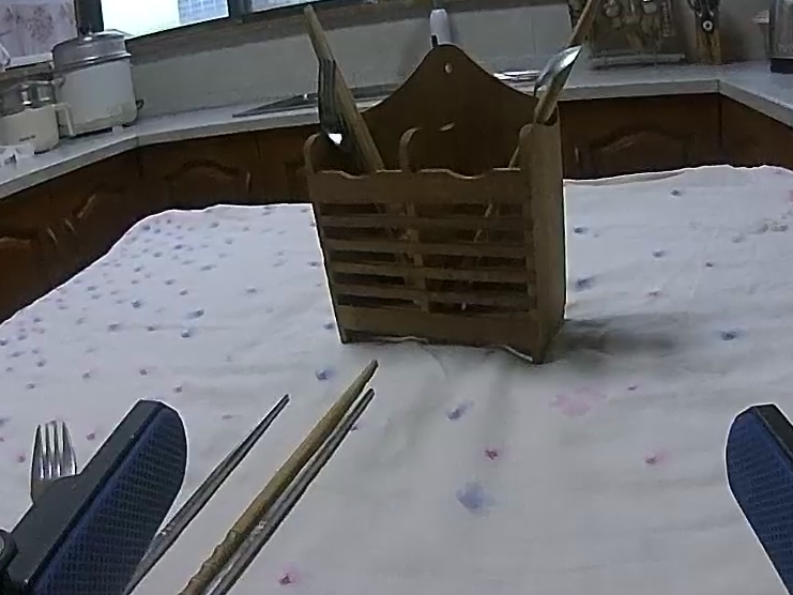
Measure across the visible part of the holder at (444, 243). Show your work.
True span ≈ 19.1 cm
Edges: (429, 53), (439, 342)
Span in the image = √((439 - 429)² + (342 - 53)²) = 289 px
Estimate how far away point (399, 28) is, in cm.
208.7
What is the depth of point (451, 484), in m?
0.278
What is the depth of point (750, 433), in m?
0.095
